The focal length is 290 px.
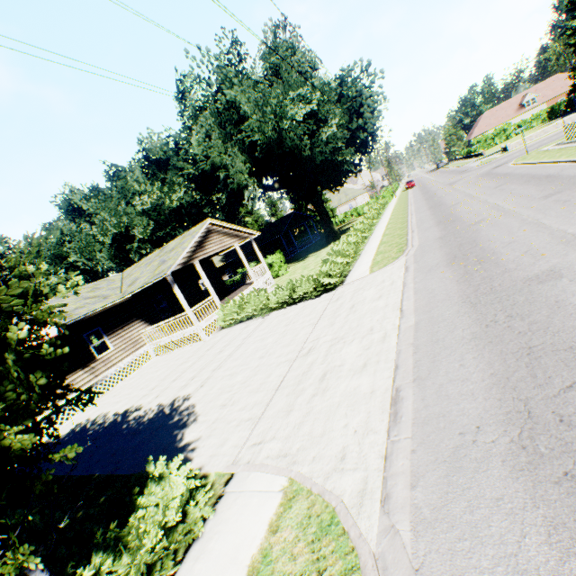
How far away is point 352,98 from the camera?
27.0 meters

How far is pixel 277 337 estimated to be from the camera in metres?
11.7

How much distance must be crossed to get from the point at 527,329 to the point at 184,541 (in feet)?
22.4

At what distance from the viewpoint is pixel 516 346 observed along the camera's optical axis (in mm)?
5164

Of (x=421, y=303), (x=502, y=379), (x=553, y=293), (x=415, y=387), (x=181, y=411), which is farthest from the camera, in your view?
(x=181, y=411)

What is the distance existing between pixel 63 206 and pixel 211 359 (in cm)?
7031

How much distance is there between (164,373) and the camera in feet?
48.8

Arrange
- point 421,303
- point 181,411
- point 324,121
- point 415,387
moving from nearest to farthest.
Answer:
point 415,387 → point 421,303 → point 181,411 → point 324,121

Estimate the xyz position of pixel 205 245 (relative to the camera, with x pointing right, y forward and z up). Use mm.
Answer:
(-5603, 19594, 2908)

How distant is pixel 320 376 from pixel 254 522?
3494 millimetres

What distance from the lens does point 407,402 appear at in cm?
512

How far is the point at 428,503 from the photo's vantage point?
11.3 feet

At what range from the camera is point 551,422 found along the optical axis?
367 cm

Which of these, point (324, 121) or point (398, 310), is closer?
point (398, 310)

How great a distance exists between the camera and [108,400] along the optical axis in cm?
1507

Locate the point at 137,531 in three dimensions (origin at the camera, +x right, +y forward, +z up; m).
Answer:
(-2.14, 4.10, -3.46)

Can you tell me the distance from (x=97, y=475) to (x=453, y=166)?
70596 millimetres

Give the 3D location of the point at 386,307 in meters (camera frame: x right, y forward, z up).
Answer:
(3.19, 9.31, -0.63)

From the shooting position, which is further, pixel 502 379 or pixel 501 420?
pixel 502 379

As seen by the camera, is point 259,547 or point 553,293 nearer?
point 259,547

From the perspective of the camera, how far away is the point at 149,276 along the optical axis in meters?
17.1

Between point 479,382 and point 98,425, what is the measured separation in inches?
546

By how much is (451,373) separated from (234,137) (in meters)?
28.6
